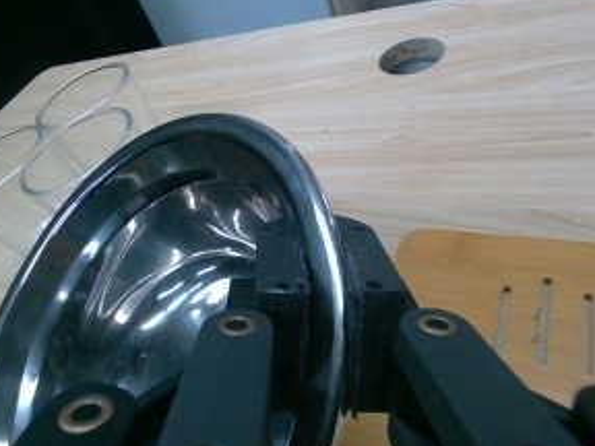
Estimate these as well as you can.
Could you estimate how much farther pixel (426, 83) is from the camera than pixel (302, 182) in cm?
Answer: 22.3
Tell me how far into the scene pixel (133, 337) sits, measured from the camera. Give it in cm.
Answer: 17.3
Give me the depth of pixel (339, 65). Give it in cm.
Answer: 37.7
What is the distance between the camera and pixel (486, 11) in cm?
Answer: 35.8
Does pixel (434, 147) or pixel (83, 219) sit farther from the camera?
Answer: pixel (434, 147)
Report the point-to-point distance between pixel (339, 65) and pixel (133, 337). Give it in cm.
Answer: 28.8
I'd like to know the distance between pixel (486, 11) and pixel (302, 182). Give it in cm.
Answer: 33.4
